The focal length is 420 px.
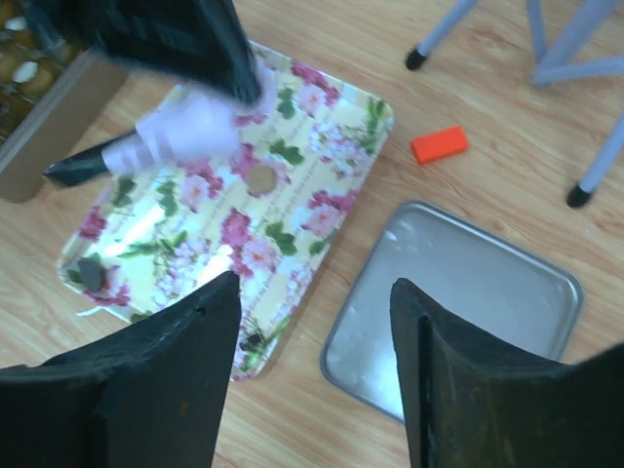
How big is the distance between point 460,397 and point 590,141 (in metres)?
0.435

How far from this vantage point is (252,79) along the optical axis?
0.221 meters

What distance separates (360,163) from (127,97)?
25.5cm

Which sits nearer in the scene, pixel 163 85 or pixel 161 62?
pixel 161 62

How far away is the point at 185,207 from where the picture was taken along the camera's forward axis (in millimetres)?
405

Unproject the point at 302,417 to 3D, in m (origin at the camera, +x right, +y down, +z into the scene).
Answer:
(-0.007, 0.157, 0.357)

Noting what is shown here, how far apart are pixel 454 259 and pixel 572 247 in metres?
0.112

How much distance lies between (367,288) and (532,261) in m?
0.155

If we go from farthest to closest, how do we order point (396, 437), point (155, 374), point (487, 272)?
1. point (487, 272)
2. point (396, 437)
3. point (155, 374)

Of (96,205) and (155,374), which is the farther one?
(96,205)

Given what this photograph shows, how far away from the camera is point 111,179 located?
0.420 m

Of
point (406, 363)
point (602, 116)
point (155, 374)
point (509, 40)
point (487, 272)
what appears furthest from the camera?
point (509, 40)

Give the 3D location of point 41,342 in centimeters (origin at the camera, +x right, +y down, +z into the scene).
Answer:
(-24.4, 9.8, 38.8)

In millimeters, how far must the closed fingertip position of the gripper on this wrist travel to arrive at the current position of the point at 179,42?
136

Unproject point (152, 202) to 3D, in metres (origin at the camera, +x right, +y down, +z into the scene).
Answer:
(-0.153, -0.030, 0.410)

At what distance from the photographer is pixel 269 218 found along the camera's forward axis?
15.62 inches

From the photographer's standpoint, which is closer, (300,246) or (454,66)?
(300,246)

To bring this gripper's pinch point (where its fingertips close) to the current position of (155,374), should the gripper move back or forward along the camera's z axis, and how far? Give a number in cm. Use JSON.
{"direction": "back", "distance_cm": 7.0}

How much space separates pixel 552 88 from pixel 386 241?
0.786 ft

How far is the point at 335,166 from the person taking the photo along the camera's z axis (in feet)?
1.332

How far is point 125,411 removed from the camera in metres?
0.068

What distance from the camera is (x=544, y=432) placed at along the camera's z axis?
0.153 ft

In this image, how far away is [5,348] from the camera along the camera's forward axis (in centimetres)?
38.9

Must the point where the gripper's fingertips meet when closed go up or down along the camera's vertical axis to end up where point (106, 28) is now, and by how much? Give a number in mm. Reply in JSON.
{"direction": "up", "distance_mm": 110}

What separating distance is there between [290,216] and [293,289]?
0.068 metres

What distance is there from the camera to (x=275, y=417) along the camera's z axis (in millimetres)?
358

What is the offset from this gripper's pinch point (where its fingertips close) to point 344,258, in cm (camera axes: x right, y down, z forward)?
(3.0, 0.6, 23.8)
